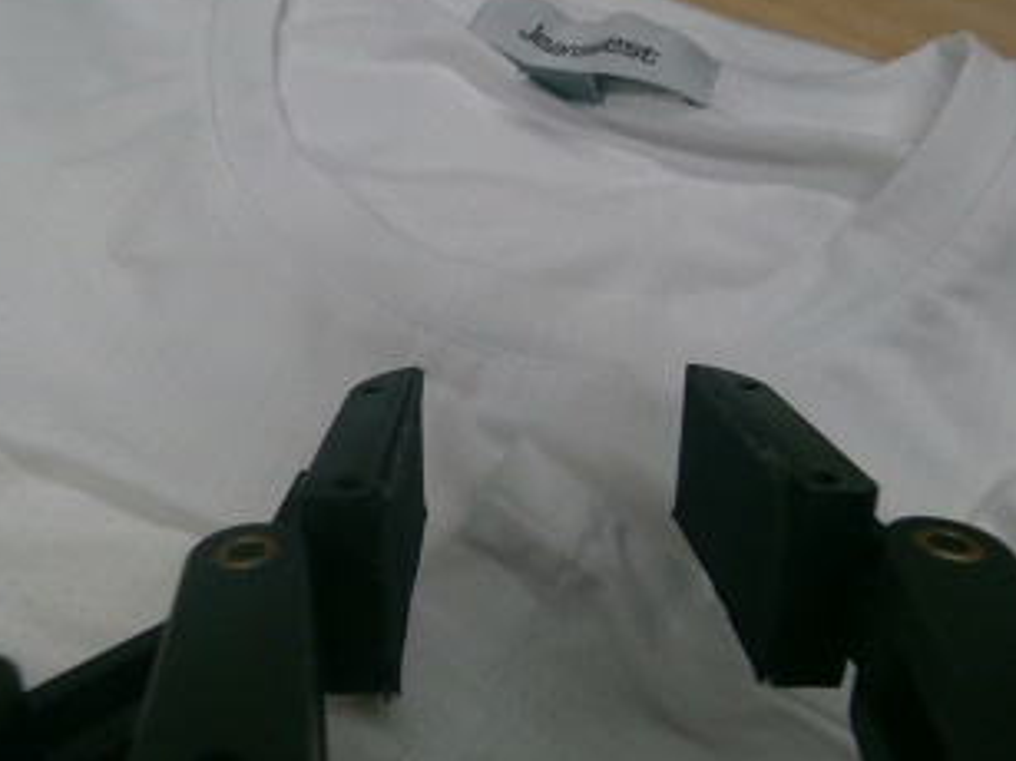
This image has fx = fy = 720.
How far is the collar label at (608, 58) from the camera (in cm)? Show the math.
True span ≈ 5.8 cm
Edge pixels: (471, 26), (713, 83)
Span in the image = √((713 − 471)² + (83 − 26)²) = 249 px
Distance from the camera = focal length × true span / span in the image = 720 × 5.8 / 249 = 16.8 cm
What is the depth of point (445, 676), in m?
0.089
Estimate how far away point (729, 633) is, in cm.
9.2
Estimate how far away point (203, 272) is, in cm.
13.5
